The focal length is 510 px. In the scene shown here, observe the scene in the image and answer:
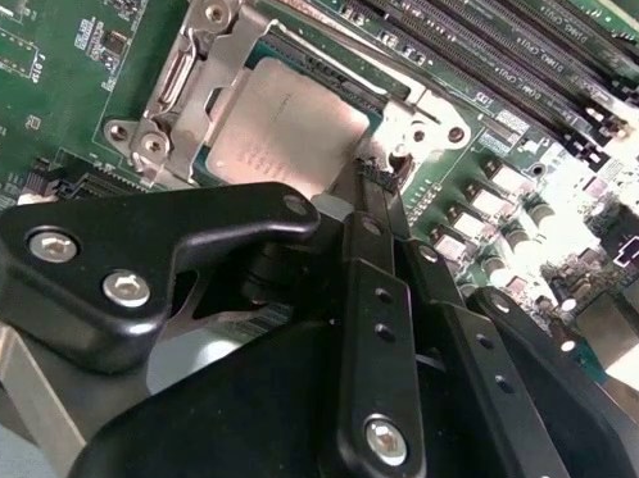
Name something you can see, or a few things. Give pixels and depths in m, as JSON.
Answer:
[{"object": "silver cpu cover", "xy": [193, 73], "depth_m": 0.149}]

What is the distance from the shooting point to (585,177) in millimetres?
170

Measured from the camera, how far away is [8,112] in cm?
16.3

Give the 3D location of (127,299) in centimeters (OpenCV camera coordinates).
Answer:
(-2.7, 0.8, 7.1)

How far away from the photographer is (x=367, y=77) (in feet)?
0.495

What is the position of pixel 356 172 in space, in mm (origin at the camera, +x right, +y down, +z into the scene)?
(11, -21, 155)

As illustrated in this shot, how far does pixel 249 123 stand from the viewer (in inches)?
6.06

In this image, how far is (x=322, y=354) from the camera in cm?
8.3

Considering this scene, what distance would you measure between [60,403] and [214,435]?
2.1 centimetres

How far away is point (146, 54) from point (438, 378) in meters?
0.125

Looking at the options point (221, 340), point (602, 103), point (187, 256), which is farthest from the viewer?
point (221, 340)

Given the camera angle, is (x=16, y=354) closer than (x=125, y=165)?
Yes

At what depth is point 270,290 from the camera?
0.359ft

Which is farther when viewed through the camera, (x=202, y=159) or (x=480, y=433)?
(x=202, y=159)

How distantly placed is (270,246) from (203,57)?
73mm

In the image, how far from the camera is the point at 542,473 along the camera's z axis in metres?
0.068

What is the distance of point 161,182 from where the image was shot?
171 millimetres

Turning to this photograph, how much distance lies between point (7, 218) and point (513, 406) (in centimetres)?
8.0
